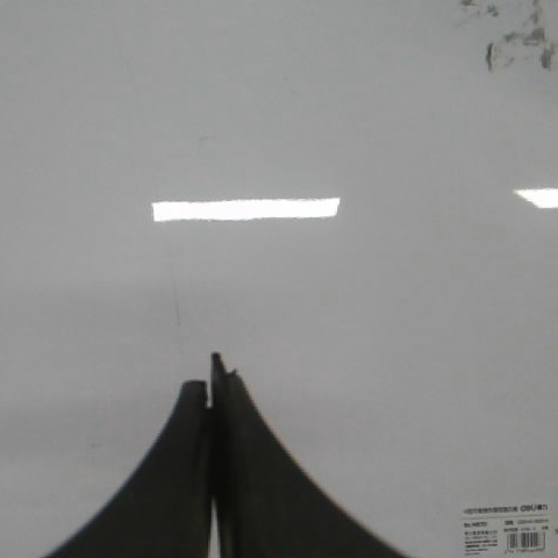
How much does the wrist need to advance for the fingertips to be even with the board @ <12, 140>? Round it. About 22 centimetres.
would 10 centimetres of forward travel leave the gripper short of the printed label @ <510, 529> Yep.
The printed label @ <510, 529>, relative to the gripper: left side or right side? Right.
